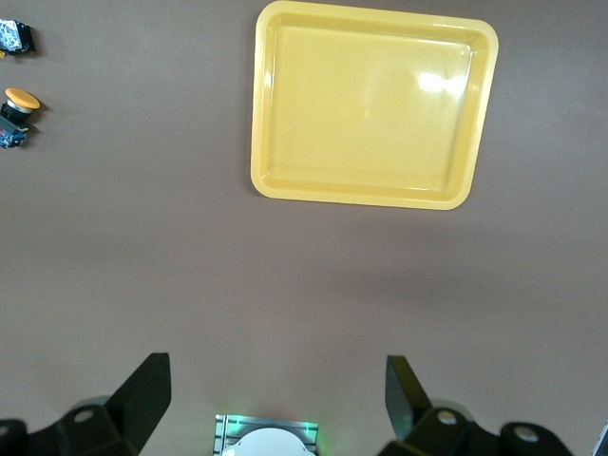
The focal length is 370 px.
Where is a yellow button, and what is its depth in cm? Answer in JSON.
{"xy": [14, 115], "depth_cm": 50.8}
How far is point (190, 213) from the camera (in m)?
0.581
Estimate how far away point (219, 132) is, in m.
0.548
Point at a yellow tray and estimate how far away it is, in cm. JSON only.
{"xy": [370, 14], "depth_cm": 48.6}
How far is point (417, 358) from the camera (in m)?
0.667
